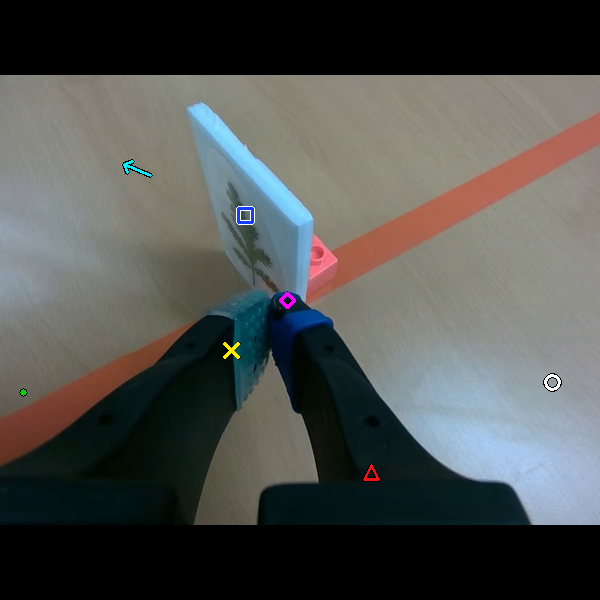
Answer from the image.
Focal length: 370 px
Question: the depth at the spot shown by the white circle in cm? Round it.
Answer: 18

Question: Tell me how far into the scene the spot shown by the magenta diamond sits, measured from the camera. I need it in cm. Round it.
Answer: 12

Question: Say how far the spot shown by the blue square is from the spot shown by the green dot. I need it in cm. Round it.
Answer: 14

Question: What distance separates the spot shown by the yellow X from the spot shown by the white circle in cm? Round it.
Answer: 17

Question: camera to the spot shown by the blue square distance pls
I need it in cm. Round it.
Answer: 12

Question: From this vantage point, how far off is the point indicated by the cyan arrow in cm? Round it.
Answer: 22

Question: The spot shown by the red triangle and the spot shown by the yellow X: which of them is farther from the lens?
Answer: spot shown by the yellow X

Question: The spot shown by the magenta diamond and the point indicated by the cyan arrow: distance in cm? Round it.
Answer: 17

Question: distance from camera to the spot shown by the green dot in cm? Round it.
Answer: 17

